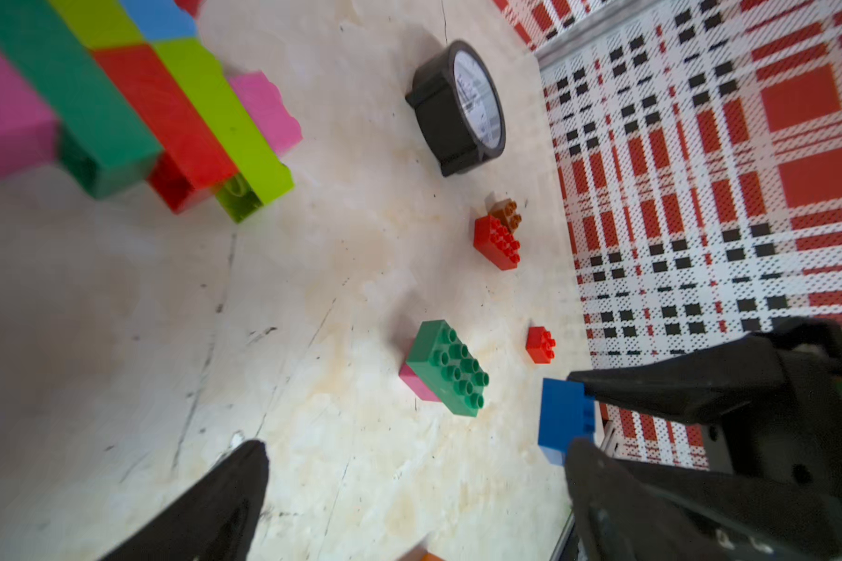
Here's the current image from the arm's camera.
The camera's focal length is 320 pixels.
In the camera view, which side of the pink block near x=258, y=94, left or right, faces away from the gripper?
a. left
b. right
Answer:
a
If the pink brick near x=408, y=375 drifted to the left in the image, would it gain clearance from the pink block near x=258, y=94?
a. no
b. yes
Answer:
a
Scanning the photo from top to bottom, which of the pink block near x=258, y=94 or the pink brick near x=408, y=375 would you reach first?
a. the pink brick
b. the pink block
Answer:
b
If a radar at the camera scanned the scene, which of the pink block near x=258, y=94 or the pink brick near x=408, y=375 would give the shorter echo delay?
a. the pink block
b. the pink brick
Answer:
a
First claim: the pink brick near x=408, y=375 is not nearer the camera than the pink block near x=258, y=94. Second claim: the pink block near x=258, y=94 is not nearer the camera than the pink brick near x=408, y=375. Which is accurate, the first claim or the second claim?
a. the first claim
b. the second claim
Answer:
a
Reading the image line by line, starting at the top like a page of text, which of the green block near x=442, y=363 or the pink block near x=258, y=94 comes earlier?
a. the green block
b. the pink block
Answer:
b
